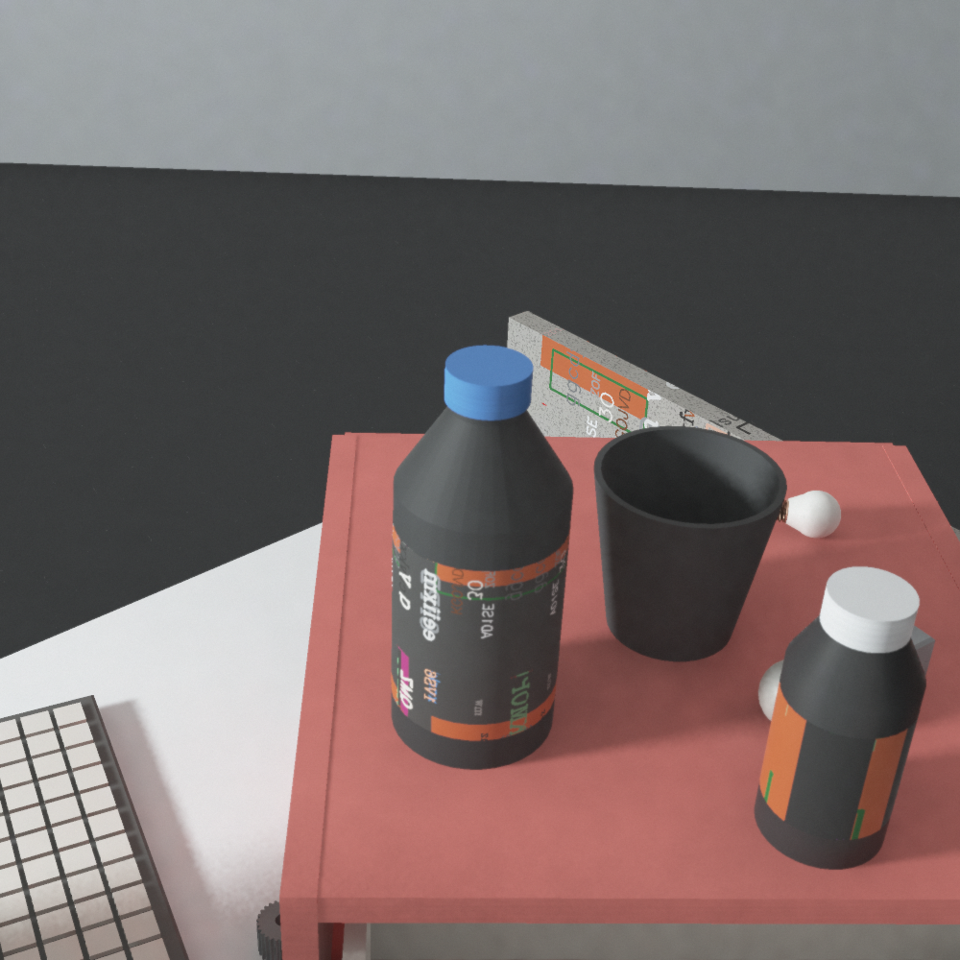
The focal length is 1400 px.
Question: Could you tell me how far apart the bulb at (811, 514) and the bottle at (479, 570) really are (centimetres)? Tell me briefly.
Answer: Approximately 23.9 centimeters.

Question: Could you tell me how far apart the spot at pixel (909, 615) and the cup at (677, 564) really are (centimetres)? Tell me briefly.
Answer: Approximately 12.0 centimeters.

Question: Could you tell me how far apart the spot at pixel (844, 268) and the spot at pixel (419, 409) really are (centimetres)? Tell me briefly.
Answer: Approximately 123.2 centimeters.

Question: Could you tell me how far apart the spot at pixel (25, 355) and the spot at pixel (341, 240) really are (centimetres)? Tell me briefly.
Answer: Approximately 86.0 centimeters.

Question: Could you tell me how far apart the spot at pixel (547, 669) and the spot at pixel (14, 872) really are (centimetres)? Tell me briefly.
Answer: Approximately 36.0 centimeters.

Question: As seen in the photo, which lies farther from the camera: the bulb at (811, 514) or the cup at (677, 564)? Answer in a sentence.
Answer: The bulb is further.

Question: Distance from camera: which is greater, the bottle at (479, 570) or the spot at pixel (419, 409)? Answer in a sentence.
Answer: The spot at pixel (419, 409) is further away.

